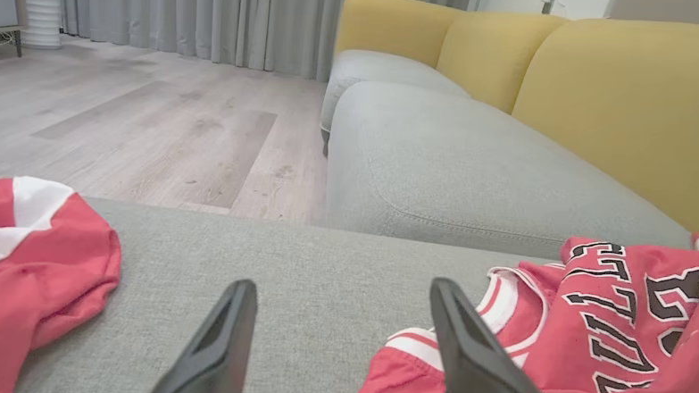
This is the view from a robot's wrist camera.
Of pixel [339, 42] and pixel [597, 309], the lower depth value goes to pixel [597, 309].
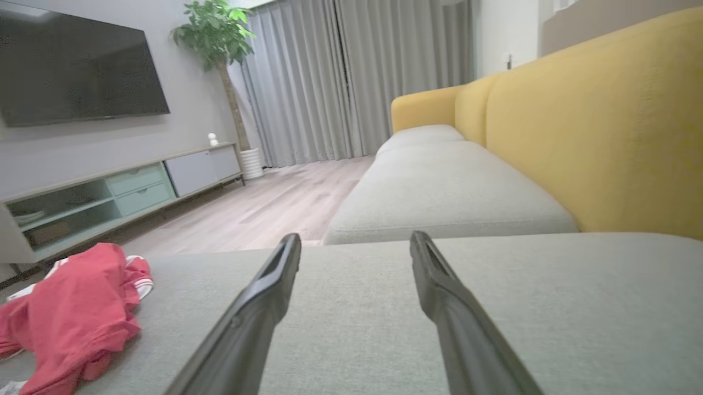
Of pixel [450, 252] and pixel [356, 312], the lower depth value goes to pixel [356, 312].
